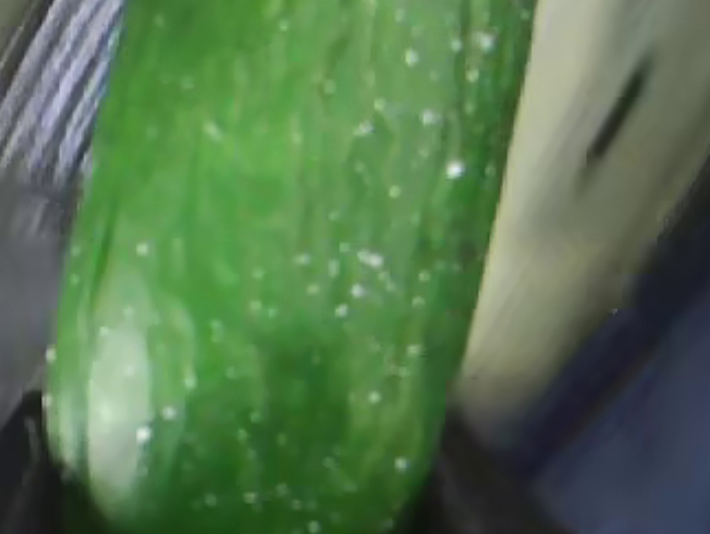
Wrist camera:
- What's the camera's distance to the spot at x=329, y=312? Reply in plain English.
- Estimated at 85 millimetres.
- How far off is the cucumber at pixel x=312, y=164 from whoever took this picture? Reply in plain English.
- Maybe 82 millimetres.
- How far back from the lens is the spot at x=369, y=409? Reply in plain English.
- I'd say 88 millimetres.
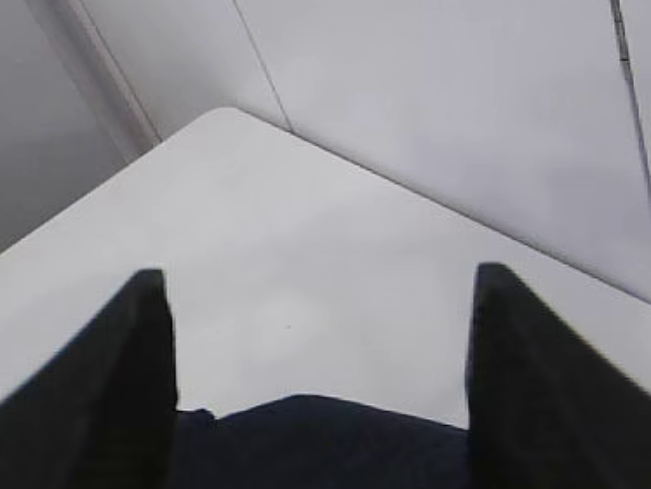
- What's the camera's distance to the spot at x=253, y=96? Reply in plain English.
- Estimated at 783 millimetres.
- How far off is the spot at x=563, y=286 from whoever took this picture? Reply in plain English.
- Maybe 536 millimetres.
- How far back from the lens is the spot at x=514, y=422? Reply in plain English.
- I'd say 100 millimetres.
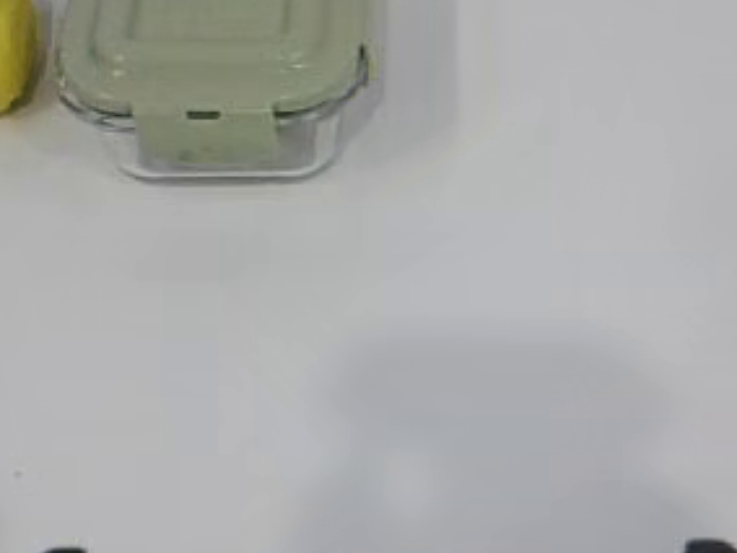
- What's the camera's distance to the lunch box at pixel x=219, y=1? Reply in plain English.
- Estimated at 441 millimetres.
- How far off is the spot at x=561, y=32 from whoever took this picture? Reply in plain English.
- Maybe 503 millimetres.
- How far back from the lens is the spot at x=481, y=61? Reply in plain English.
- I'd say 495 millimetres.
